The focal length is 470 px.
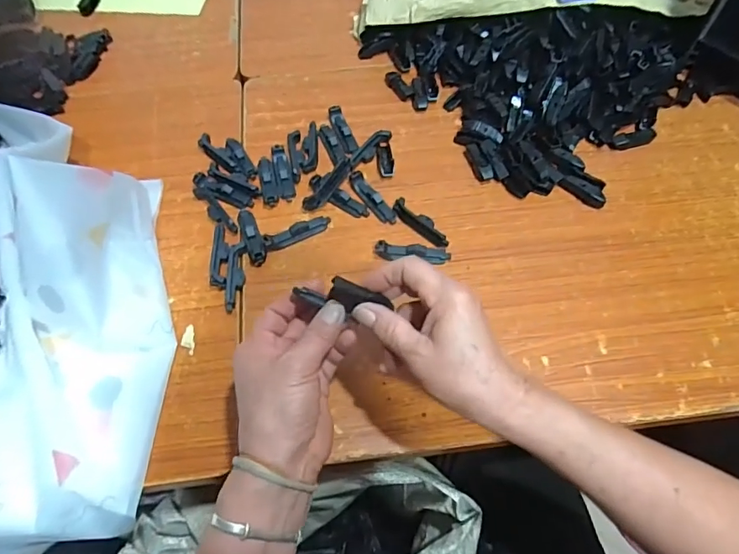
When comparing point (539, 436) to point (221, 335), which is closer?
point (539, 436)

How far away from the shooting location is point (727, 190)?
1.754 ft

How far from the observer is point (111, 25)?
69.0 centimetres

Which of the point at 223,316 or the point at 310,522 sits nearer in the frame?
the point at 223,316

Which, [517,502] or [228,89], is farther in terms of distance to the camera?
[228,89]

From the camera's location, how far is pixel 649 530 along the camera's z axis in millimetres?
289

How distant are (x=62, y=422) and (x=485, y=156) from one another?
1.623ft

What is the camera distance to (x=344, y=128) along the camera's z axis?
573 mm

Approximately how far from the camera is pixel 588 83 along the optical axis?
1.859 ft

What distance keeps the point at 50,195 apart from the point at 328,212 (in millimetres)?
256

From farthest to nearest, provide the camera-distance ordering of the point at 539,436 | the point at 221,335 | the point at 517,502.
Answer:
the point at 517,502
the point at 221,335
the point at 539,436

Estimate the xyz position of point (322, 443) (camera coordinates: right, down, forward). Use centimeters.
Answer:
(-3.2, 11.3, 32.0)

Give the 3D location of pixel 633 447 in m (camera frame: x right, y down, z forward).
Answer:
(0.165, 0.107, 0.300)

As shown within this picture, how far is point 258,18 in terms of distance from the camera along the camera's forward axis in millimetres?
693

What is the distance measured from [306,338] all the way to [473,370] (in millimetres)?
116

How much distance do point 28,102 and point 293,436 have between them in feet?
1.95

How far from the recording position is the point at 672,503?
28.2cm

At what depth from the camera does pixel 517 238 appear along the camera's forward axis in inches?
19.92

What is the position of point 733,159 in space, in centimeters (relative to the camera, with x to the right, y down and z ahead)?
(42.5, -13.8, 56.0)

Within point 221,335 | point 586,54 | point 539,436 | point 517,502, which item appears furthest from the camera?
point 586,54

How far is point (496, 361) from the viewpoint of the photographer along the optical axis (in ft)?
1.00

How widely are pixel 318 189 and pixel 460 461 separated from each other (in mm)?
342

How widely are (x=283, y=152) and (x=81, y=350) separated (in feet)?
0.98
